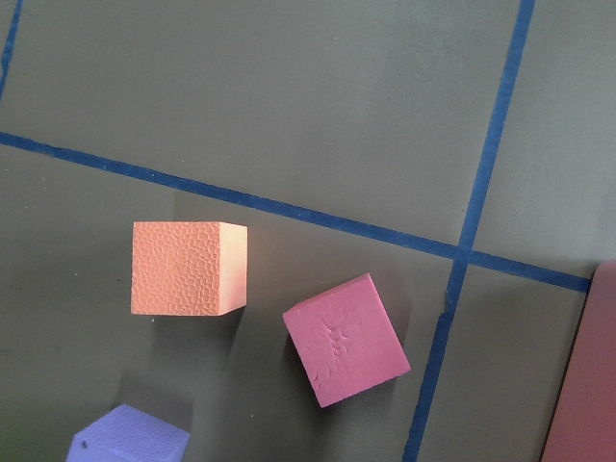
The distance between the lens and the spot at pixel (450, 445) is 31.4 cm.
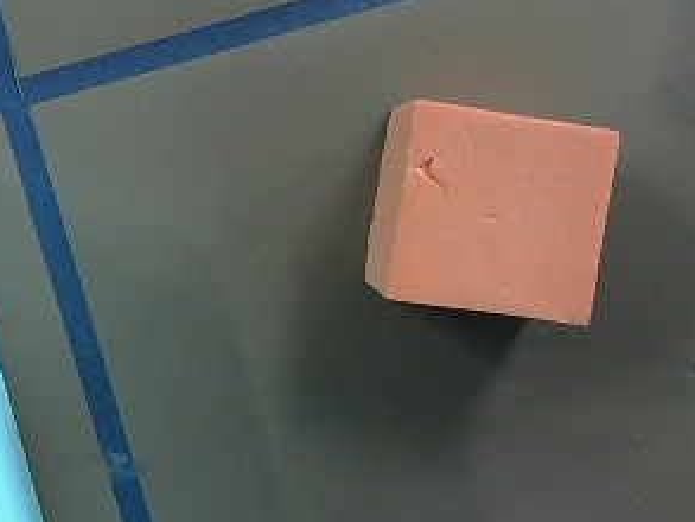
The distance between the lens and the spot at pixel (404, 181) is 33.2 cm.
